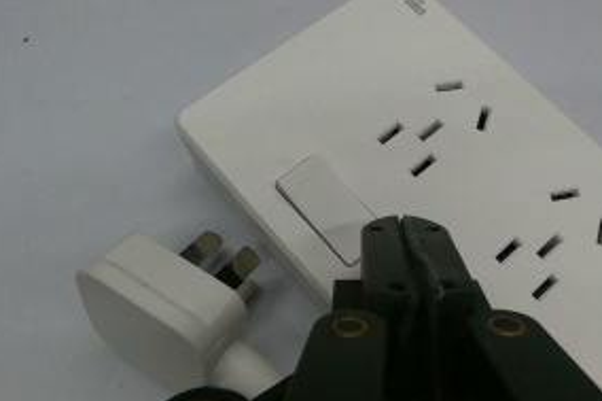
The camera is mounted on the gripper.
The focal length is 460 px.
- Compared with 0.02 m, is the plug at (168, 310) narrower? Answer yes or no.
= no
- which way does the power strip need to move to get to the plug? left or right?
= left
- Must the metal prong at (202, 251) go left or right to be in the horizontal centre of the picture?
= right
- Relative to the photo, should the metal prong be pushed down or up so it arrives at the power strip?
= up
